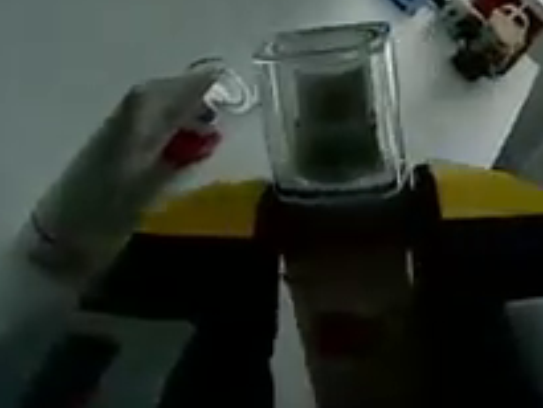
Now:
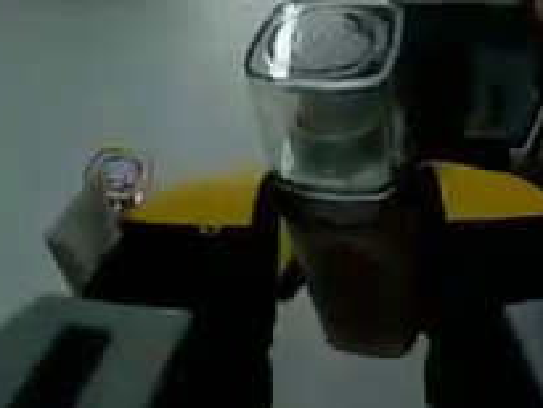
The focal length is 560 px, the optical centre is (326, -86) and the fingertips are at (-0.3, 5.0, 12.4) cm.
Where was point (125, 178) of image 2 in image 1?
[225, 97]
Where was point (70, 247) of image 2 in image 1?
[142, 108]
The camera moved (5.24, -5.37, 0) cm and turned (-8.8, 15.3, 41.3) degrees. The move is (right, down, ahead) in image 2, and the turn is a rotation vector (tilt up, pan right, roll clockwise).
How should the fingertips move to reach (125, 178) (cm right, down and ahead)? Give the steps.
Same point in image 1: (225, 97)
Lens distortion: too large to triangulate
Depth by eye: about 28.6 cm
Right of the camera: about -11.7 cm
Down from the camera: about 15.5 cm
From the fingertips = (right, down, depth) - fingertips = (-11.7, 15.5, 28.6) - (-0.3, 5.0, 12.4) = (-11.4, 10.5, 16.2) cm
Between the fingers? no
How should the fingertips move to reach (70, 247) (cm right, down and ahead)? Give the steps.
Same point in image 1: (142, 108)
Lens distortion: too large to triangulate
Depth by eye: about 22.2 cm
Right of the camera: about -12.8 cm
Down from the camera: about 16.7 cm
From the fingertips = (right, down, depth) - fingertips = (-12.8, 16.7, 22.2) - (-0.3, 5.0, 12.4) = (-12.5, 11.7, 9.8) cm
Between the fingers? no
